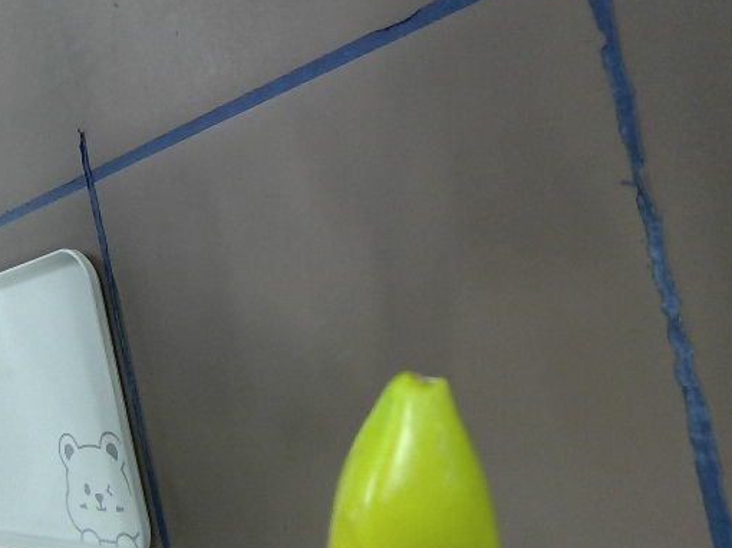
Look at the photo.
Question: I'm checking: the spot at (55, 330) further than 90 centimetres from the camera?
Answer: No

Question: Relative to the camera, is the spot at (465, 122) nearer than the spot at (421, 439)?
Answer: No

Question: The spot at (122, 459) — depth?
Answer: The depth is 54.1 centimetres.

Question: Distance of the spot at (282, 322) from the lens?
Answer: 42.7 centimetres.

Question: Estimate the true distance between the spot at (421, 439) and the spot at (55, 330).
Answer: The distance is about 53.7 centimetres.

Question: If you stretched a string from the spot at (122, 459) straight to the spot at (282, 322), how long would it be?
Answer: The distance is about 22.1 centimetres.

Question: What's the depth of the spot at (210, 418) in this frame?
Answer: Close to 47.9 centimetres.

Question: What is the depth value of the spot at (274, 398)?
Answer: Approximately 43.9 centimetres.

